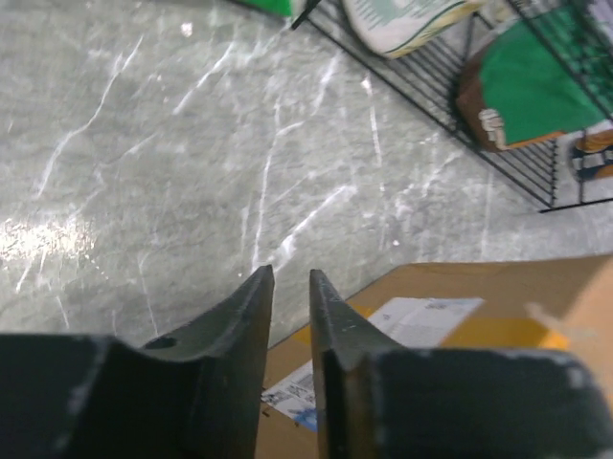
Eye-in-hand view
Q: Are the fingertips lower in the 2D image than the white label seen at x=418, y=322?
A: no
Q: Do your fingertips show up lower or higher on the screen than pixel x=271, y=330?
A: higher
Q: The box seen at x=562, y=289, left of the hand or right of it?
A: right
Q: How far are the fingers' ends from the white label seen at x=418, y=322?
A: 11.2 centimetres
